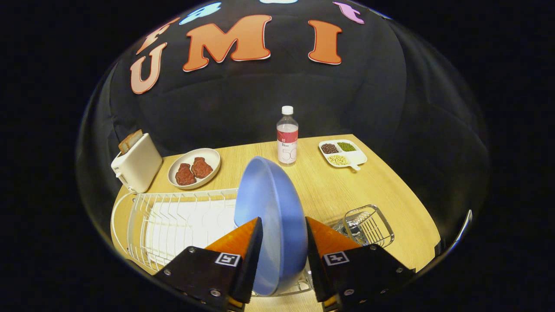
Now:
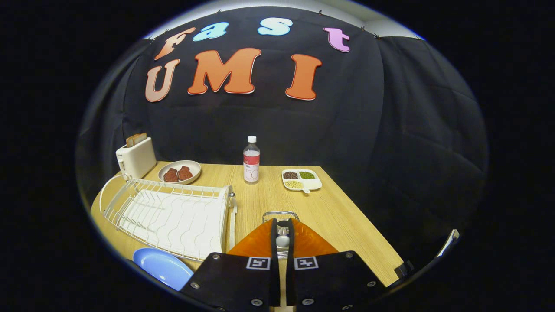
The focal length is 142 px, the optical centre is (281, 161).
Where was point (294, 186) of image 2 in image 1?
[340, 163]
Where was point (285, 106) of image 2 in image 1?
[309, 71]
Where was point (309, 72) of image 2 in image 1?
[331, 37]
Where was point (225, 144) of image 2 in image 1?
[243, 119]
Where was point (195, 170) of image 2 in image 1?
[213, 161]
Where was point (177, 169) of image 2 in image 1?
[190, 163]
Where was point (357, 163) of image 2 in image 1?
[386, 131]
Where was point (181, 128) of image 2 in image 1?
[184, 112]
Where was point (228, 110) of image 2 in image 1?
[240, 80]
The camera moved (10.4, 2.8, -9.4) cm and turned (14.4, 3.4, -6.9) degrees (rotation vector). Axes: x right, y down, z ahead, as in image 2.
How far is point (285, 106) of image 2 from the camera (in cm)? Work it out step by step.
In image 1: (309, 71)
Lens distortion: too large to triangulate
Depth ≈ 63.5 cm
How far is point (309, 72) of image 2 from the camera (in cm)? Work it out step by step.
In image 1: (331, 37)
Lens distortion: too large to triangulate
Depth ≈ 55.8 cm
